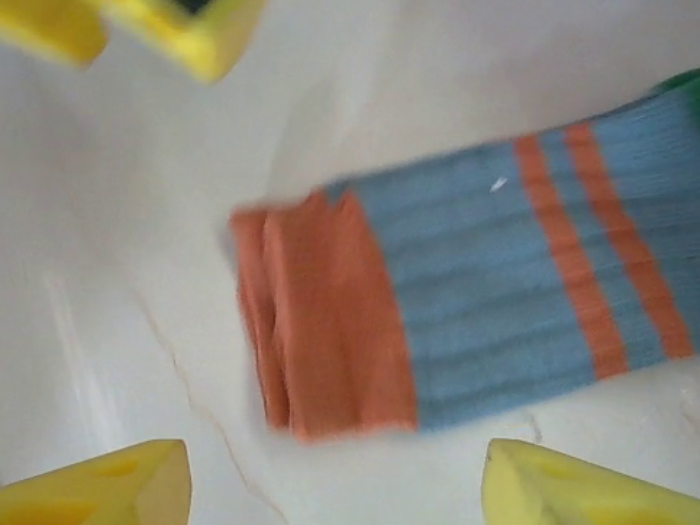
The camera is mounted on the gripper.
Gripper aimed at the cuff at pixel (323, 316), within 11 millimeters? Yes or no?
no
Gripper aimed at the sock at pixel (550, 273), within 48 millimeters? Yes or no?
no
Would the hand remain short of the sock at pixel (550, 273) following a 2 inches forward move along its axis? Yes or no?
yes
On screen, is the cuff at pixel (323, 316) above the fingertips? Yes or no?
yes
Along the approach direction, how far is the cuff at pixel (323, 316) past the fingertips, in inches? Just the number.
3.4
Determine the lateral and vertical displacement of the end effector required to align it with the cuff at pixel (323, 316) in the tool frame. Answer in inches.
left by 0.2, then down by 1.0
